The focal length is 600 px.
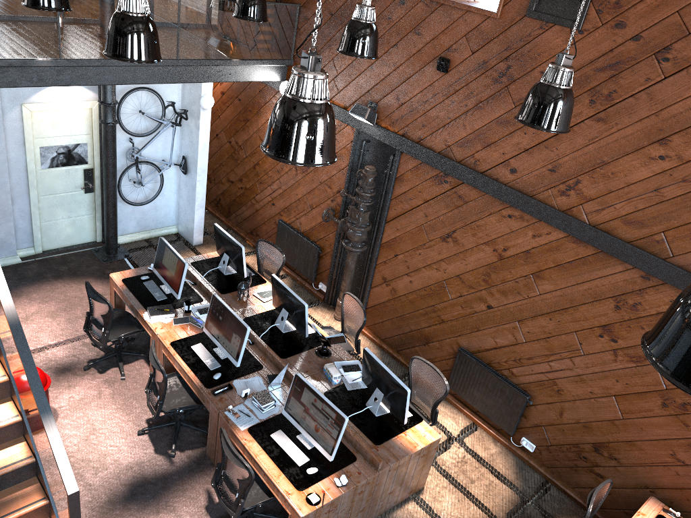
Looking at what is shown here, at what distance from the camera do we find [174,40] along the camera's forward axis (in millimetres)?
7185

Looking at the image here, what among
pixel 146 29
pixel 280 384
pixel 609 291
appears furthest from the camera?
pixel 280 384

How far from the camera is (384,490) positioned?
569cm

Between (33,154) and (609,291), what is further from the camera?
(33,154)

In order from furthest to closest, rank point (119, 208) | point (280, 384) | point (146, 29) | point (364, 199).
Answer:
point (119, 208) → point (364, 199) → point (280, 384) → point (146, 29)

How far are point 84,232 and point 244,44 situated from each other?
3.88 metres

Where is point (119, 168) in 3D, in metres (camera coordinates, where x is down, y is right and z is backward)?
(-1.35, -3.39, -8.98)

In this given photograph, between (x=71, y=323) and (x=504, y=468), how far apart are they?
5580mm

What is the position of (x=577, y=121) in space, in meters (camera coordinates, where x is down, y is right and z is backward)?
(-1.30, 2.19, -5.64)

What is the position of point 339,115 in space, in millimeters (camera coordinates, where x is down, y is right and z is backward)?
(-1902, -76, -7939)

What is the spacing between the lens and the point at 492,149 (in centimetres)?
638

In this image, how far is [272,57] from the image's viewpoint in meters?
8.23

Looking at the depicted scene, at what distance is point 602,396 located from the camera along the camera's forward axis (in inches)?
239

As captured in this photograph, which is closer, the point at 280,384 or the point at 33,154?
the point at 280,384

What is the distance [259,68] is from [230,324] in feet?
12.8

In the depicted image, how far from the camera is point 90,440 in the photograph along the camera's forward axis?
6.09 m

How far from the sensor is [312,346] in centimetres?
687

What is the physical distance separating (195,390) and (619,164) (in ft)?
15.2

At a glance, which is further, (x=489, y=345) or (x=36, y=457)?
(x=489, y=345)

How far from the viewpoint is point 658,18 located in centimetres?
495

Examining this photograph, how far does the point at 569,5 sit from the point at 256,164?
18.2 ft

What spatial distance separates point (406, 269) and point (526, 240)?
182 centimetres

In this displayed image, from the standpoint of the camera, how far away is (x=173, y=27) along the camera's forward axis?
7.11m
